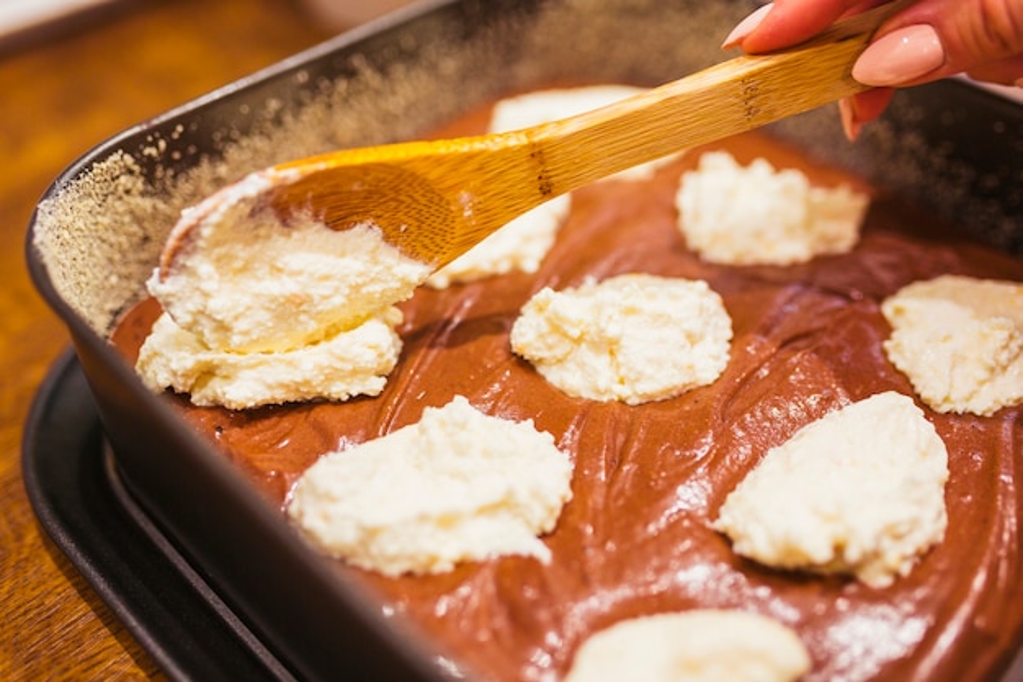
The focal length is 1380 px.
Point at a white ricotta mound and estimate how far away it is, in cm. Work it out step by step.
Position in the image: (435, 494)
Edge pixels: (288, 514), (569, 475)
Apparent span = √((569 - 288)² + (514 - 475)²) = 284 px
Actual span ≈ 5.0 cm
Depth = focal length × actual span / apparent span = 1380 × 5.0 / 284 = 24.3 cm
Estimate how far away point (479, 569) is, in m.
0.240
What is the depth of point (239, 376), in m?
0.266
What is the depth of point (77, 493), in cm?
27.6
